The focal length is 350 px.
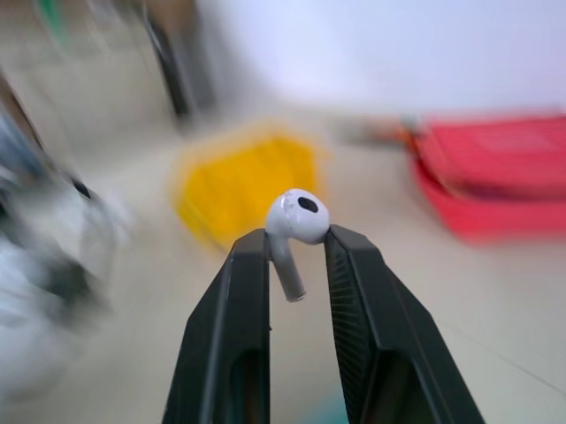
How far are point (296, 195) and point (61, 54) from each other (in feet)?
3.420

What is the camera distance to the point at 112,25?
91.2 cm

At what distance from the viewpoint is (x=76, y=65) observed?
89.2 cm

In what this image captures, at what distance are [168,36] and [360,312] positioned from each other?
3.648 feet

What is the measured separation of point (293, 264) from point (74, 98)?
101.7cm

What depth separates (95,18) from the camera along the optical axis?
2.932 ft

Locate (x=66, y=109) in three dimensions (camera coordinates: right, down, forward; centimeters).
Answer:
(-54.8, -28.1, 90.3)

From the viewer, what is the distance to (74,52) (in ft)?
2.909

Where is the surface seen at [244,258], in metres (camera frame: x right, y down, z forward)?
(-0.007, 0.009, 0.074)

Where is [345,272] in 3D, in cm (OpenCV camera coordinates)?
(1.4, 1.2, 7.3)

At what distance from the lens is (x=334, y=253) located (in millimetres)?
83

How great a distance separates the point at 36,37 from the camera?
85.7 cm

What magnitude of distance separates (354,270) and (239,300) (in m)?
0.024

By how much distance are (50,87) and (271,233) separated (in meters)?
1.028

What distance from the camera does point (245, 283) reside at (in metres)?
0.067

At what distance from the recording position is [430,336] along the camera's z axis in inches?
2.41

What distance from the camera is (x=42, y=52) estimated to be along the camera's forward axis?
86.4 centimetres
